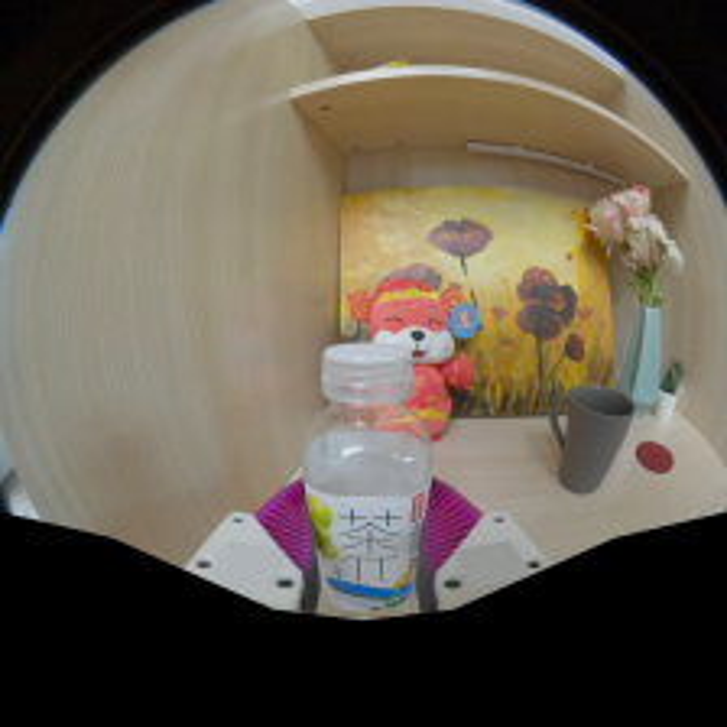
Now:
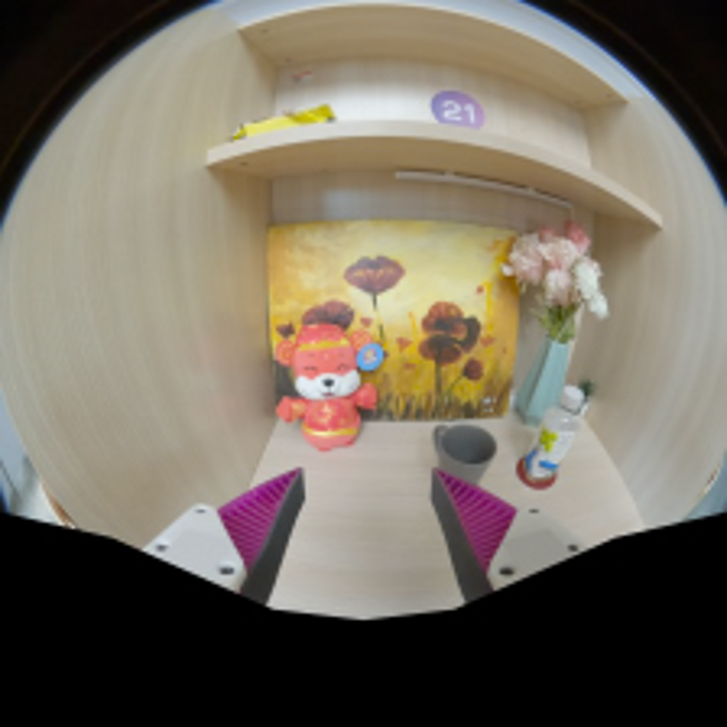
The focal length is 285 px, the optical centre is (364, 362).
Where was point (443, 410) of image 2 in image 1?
[546, 400]
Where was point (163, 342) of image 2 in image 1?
[215, 203]
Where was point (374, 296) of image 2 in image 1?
[463, 260]
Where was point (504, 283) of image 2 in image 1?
[590, 251]
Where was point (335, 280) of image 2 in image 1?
[418, 243]
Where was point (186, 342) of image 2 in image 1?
[242, 227]
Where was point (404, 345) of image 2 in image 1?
[499, 316]
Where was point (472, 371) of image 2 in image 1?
[574, 350]
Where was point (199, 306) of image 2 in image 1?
[266, 206]
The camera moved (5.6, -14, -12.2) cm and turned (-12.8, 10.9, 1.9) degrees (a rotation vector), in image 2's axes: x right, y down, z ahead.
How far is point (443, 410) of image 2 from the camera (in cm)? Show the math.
In image 1: (546, 400)
Lens distortion: too large to triangulate
Depth by eye ~ 57.0 cm
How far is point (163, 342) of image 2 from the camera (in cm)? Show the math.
In image 1: (215, 203)
Lens distortion: too large to triangulate
Depth by eye ~ 24.5 cm
